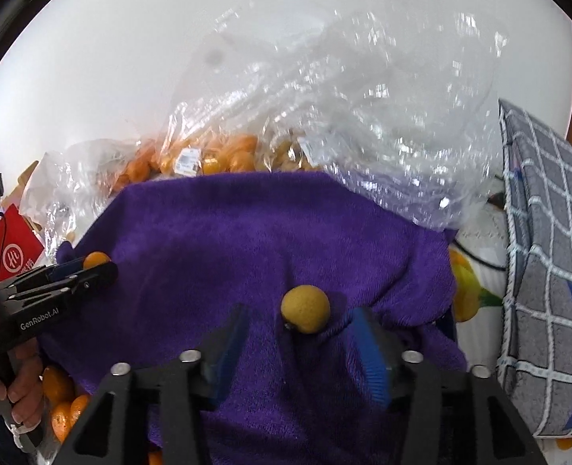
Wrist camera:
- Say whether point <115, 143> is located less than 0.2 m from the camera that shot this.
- No
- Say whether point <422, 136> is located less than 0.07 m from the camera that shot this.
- No
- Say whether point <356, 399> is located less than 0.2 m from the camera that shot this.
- Yes
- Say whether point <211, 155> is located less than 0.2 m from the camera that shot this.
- No
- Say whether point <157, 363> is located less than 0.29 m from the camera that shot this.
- Yes
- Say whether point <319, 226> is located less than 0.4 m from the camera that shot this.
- Yes
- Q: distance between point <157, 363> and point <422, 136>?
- 0.260 m
